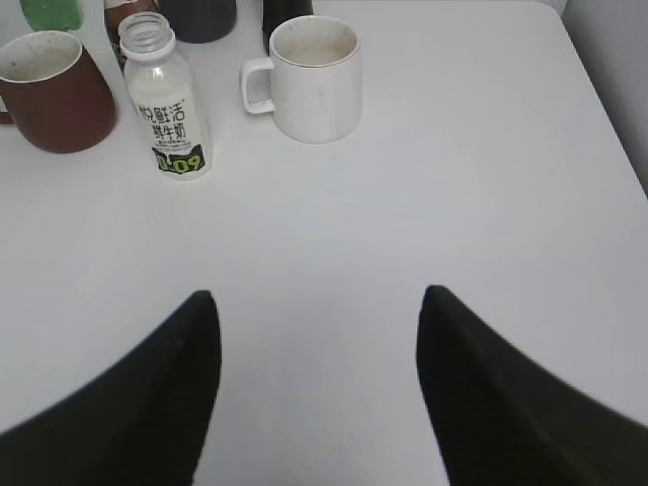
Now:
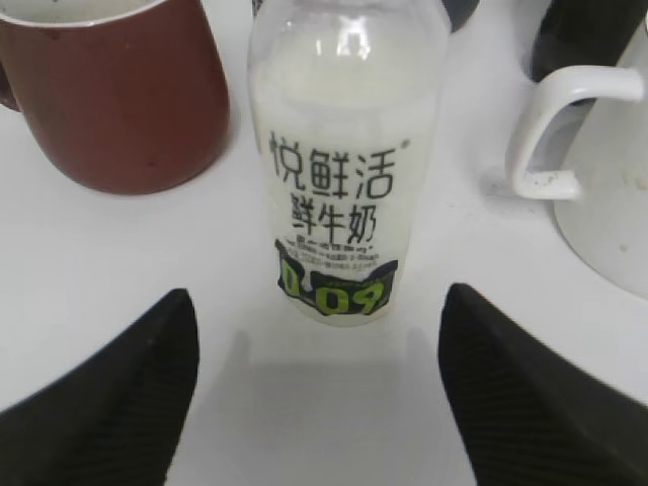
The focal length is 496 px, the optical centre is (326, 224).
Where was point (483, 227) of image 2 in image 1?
[245, 130]
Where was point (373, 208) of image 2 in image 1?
[181, 124]
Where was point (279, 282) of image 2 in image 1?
[159, 167]
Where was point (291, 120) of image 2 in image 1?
[144, 100]
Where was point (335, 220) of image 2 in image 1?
[169, 131]
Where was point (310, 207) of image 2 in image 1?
[159, 128]
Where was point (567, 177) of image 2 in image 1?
[270, 102]
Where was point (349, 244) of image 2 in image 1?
[178, 139]
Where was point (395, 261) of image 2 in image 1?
[199, 144]
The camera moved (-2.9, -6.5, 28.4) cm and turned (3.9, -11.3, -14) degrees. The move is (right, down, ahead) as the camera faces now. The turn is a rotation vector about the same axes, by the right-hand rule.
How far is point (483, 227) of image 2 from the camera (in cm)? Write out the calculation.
Match in image 1: (245, 130)
Lens distortion: small
With the camera's turn undone = (245, 130) rotated by (-3.9, 11.3, 14) degrees = (363, 160)
Shift in x = 363 − 483 = -120 px
Pixels from centre = 363 − 326 = 37 px
Depth = (focal length × move right − pixels from centre × move ahead) / shift = (496 × (-2.9) − 37 × 28.4) / (-120) = (-1438.4 − 1050.8) / (-120) = -2489.2 / (-120) = 20.7 cm
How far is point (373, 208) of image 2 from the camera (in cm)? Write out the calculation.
Match in image 1: (181, 124)
Lens distortion: small
With the camera's turn undone = (181, 124) rotated by (-3.9, 11.3, 14) degrees = (306, 142)
Shift in x = 306 − 373 = -67 px
Pixels from centre = 306 − 326 = -20 px
Depth = (focal length × move right − pixels from centre × move ahead) / shift = (496 × (-2.9) − (-20) × 28.4) / (-67) = (-1438.4 − (-568)) / (-67) = -870.4 / (-67) = 13.0 cm
